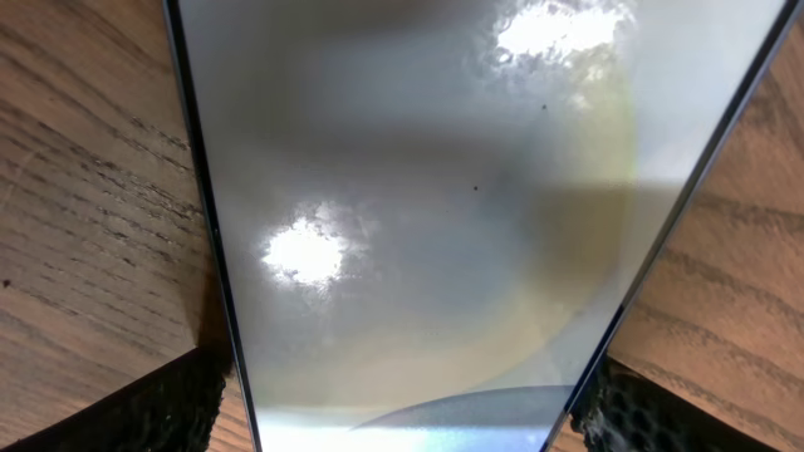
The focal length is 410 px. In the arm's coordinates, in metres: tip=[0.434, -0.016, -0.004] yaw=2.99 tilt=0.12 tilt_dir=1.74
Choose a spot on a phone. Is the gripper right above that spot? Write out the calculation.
Phone: at (456, 148)
Going straight down, the gripper lands at: (398, 363)
Error right in the picture ~ 0.010 m
Error up in the picture ~ 0.055 m
Picture right, in the arm's axes = (cos(yaw), sin(yaw)) = (cos(2.99), sin(2.99)) = (-0.989, 0.151)
Picture up, in the arm's axes = (-sin(yaw), cos(yaw)) = (-0.151, -0.989)
Move = error right * picture right + error up * picture up = 0.010 * (-0.989, 0.151) + 0.055 * (-0.151, -0.989) = (-0.018, -0.053) m
Goal = tip + move = (0.434, -0.016) + (-0.018, -0.053) = (0.416, -0.069) m
Distance to move = sqrt((-0.018)**2 + (-0.053)**2) = 0.056 m
Lined up (within 0.02 m)? 0.056 >= 0.02, so no
